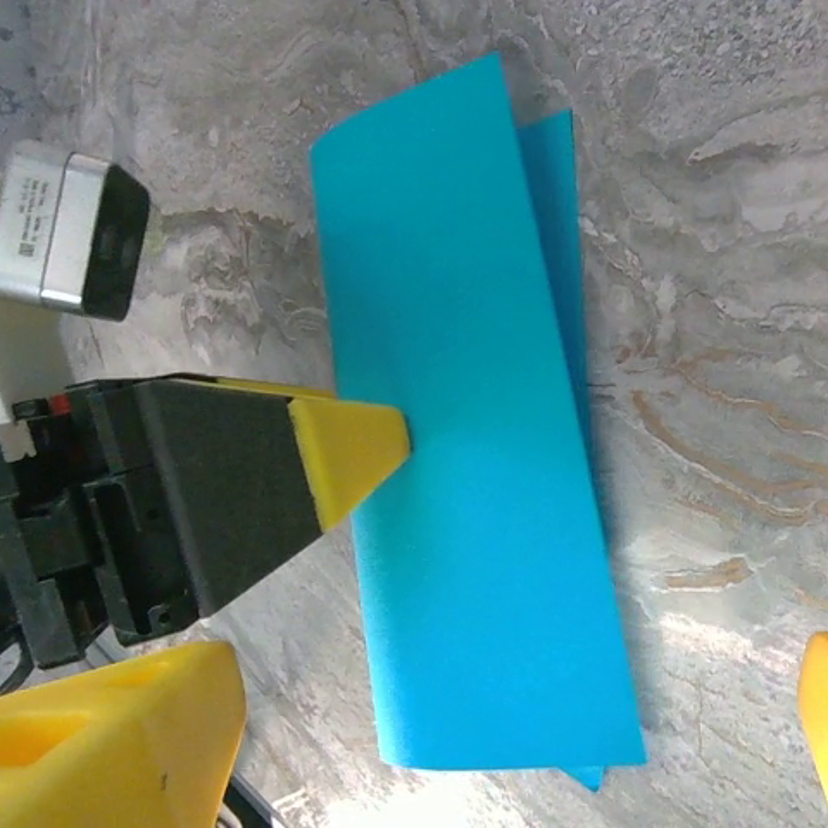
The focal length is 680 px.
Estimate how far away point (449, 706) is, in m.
0.209
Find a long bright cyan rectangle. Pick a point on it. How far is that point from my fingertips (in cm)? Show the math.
Where the fingertips would meet: pixel (522, 669), depth ≈ 9.3 cm
Long bright cyan rectangle: pixel (470, 466), depth ≈ 20.2 cm
Forward = object depth − fingertip depth = 20.2 − 9.3 = 10.9 cm
Right of the fingertips ≈ -1.4 cm
Down from the fingertips ≈ -2.0 cm
Distance = √(forward² + right² + down²) = √(10.9² + (-1.4)² + (-2.0)²) = 11.2 cm
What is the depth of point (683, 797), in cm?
18.0
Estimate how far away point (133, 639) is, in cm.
16.3
